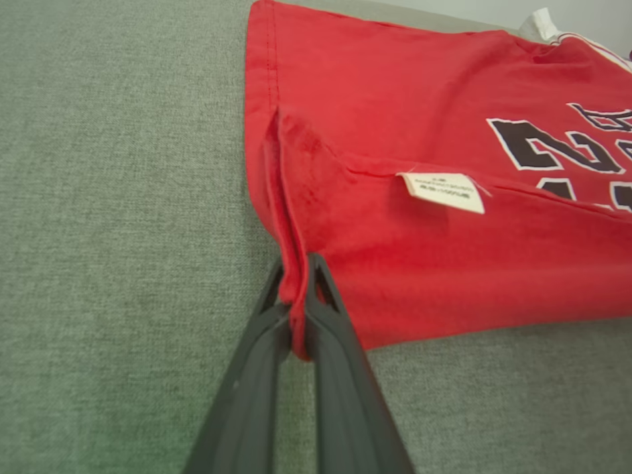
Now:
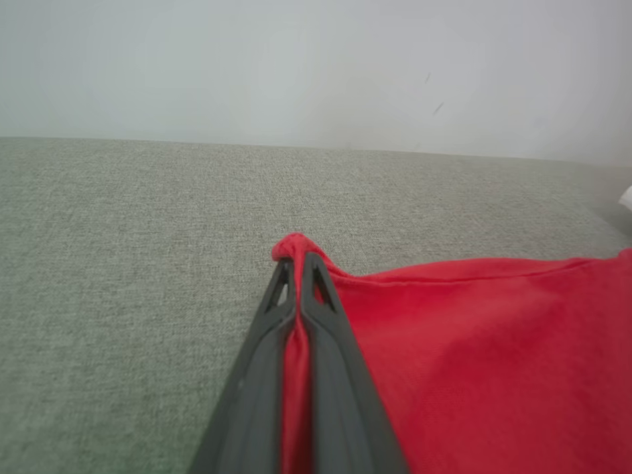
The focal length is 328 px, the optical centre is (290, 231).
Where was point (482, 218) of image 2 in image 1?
[427, 24]
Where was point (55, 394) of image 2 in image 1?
[170, 32]
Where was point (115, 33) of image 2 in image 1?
out of view
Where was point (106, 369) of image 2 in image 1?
[192, 29]
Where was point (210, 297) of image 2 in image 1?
[243, 18]
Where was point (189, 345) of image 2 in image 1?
[232, 28]
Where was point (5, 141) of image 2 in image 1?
out of view
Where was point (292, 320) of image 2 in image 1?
on the gripper
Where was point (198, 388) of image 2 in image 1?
[237, 38]
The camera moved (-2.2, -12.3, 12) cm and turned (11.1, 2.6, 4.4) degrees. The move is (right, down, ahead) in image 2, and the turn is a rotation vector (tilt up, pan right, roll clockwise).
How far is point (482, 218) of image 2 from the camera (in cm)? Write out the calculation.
Match in image 1: (427, 24)
Lens distortion: small
With the camera's turn undone = (427, 24) rotated by (-11.1, -2.6, -4.4) degrees = (386, 98)
Parallax in y = 98 - 218 = -120 px
Pixels from centre = 98 - 231 = -133 px
Depth = (focal length * move down - pixels from centre * move ahead) / parallax = (328 * (-12.3) - (-133) * 12) / (-120) = (-4034.4 - (-1596)) / (-120) = -2438.4 / (-120) = 20.3 cm
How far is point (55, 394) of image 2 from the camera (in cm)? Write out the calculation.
Match in image 1: (170, 32)
Lens distortion: too large to triangulate
Depth by eye: about 9.2 cm
